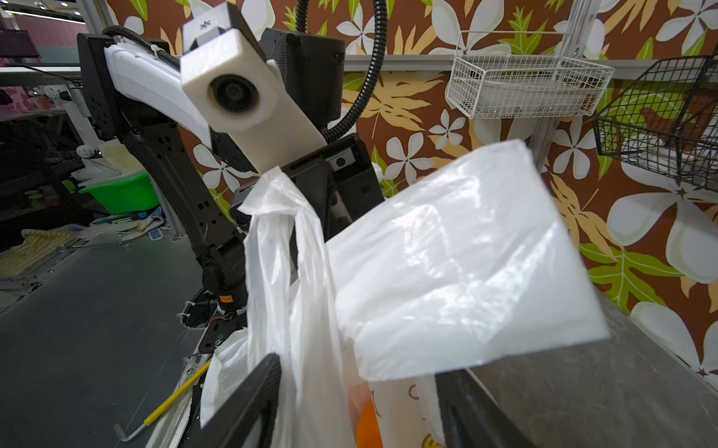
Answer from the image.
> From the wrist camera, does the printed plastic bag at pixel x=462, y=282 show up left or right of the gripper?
right
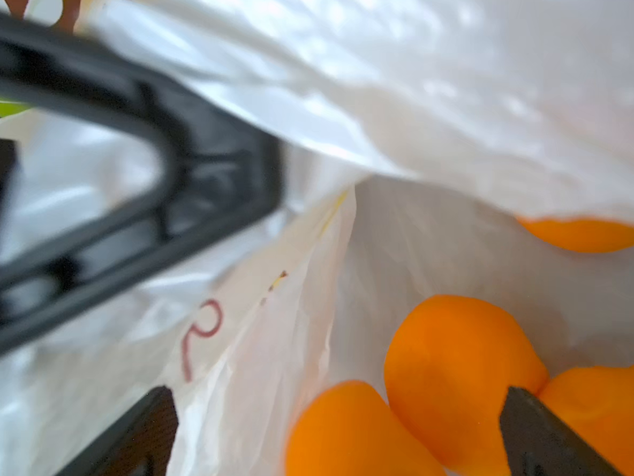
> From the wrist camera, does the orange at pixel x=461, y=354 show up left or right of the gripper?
right
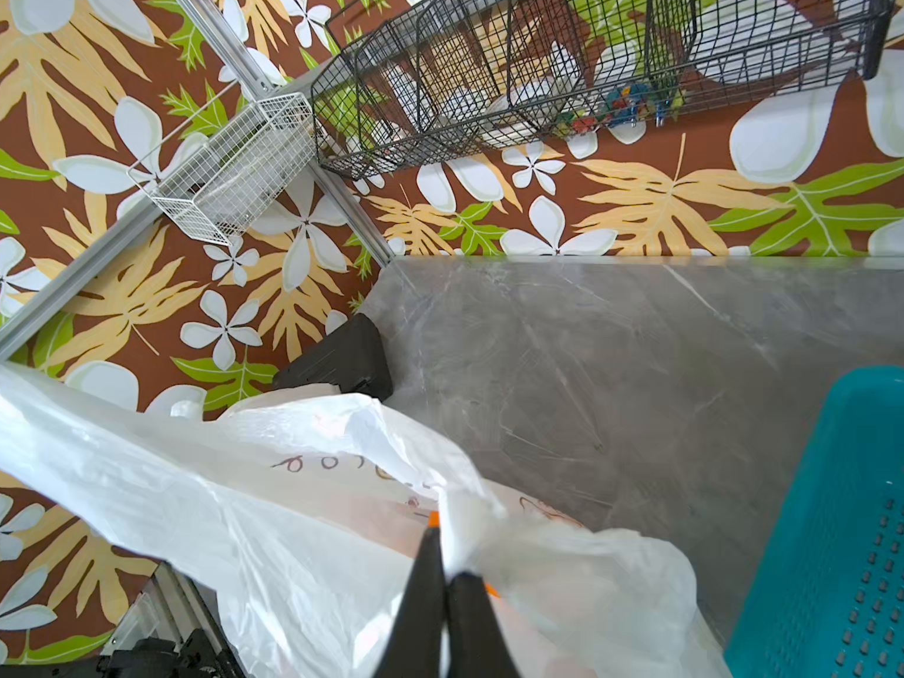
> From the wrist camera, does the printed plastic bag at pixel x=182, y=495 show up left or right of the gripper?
left
